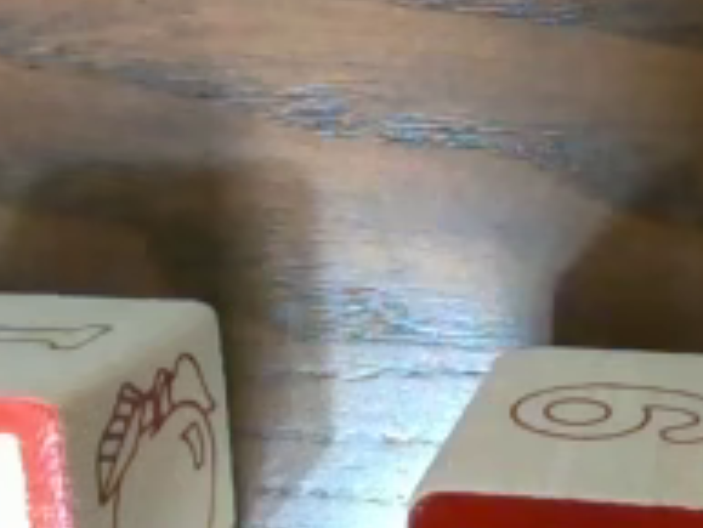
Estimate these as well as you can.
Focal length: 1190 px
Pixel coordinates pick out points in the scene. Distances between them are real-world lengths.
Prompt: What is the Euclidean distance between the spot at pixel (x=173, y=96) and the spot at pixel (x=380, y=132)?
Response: Straight line: 22 millimeters.

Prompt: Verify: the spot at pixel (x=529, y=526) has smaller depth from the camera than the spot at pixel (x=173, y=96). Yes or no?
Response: yes

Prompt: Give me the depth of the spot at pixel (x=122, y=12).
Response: Maybe 125 millimeters.

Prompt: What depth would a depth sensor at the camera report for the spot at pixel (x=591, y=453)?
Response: 87 millimeters.

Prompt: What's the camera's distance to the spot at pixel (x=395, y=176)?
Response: I'd estimate 120 millimeters.

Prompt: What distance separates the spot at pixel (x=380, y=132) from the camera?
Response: Somewhere near 119 millimeters.

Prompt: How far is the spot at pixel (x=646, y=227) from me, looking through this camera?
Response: The depth is 112 millimeters.

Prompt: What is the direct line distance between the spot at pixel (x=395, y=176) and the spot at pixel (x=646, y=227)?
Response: It comes to 26 millimeters.

